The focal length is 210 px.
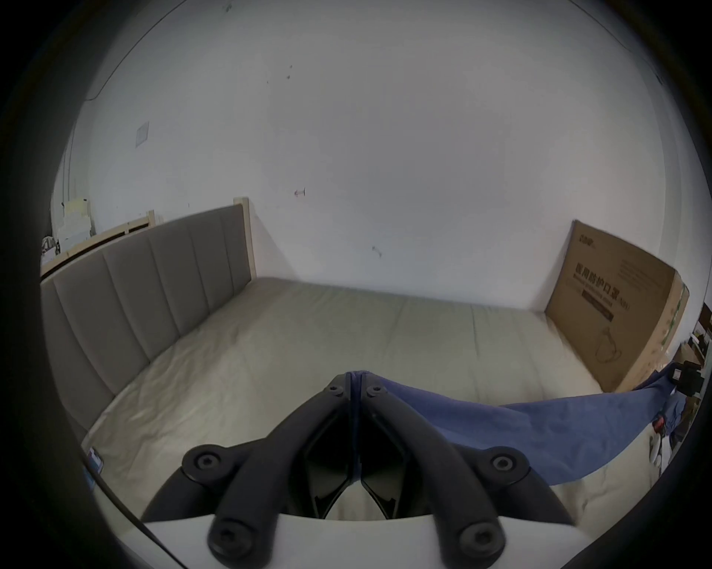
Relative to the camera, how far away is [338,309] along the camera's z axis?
2.425 feet

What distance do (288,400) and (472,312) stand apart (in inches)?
28.84

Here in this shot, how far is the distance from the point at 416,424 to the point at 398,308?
719mm

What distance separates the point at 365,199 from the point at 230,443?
834mm

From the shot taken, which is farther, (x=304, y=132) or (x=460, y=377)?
(x=304, y=132)

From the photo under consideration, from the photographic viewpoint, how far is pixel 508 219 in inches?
26.67

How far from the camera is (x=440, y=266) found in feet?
2.681

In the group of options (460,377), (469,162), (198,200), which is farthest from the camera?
(198,200)

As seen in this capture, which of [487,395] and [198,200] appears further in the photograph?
[198,200]

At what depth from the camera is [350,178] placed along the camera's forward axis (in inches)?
28.66

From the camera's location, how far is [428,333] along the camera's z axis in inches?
25.15

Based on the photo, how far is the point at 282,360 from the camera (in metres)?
0.495

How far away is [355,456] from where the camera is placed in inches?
3.16

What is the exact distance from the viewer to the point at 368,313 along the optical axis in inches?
28.73

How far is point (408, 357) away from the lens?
53.8cm

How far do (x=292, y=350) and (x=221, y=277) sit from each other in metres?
0.444

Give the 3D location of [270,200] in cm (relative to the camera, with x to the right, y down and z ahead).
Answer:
(-37.0, -36.5, 80.7)

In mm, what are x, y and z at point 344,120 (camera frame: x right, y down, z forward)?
(-46, -616, 628)

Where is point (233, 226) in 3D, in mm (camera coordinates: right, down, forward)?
(-505, -239, 746)

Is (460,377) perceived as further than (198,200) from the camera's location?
No

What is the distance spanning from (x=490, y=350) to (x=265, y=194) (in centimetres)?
103.9

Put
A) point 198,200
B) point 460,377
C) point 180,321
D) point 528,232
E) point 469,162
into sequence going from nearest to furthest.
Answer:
point 460,377 → point 180,321 → point 469,162 → point 528,232 → point 198,200

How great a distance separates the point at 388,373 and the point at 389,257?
48.8 cm
